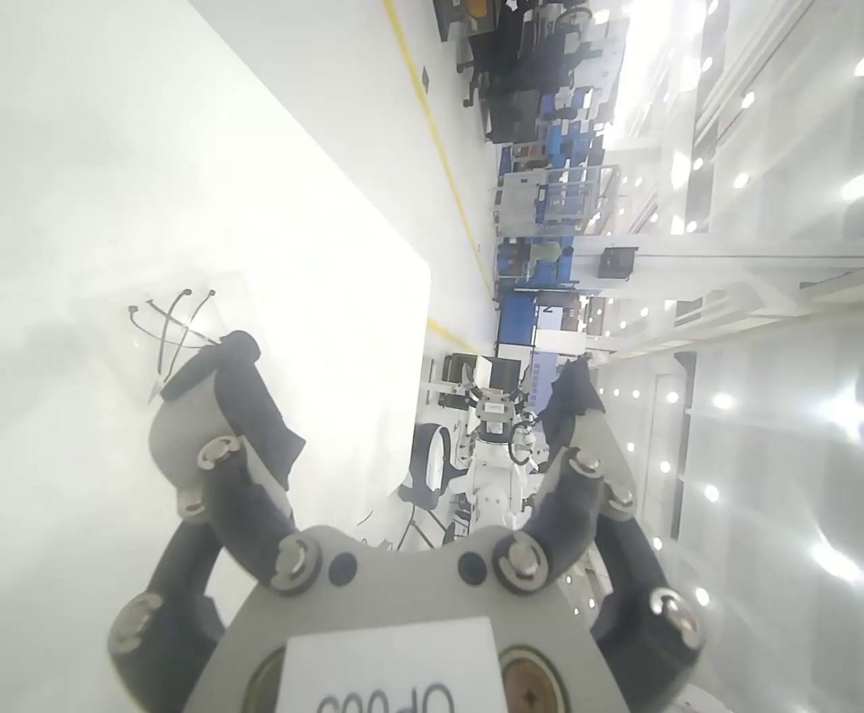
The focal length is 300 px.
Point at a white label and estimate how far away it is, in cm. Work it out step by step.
Location: (399, 665)
Endpoints: (281, 665), (499, 665)
Span in pixels = 499 - 281 = 218 px
Real span ≈ 3.4 cm
Depth = focal length · real span / span in pixels = 300 · 3.4 / 218 = 4.7 cm
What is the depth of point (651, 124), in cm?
480.8
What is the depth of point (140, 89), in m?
0.215
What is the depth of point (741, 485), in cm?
405.7
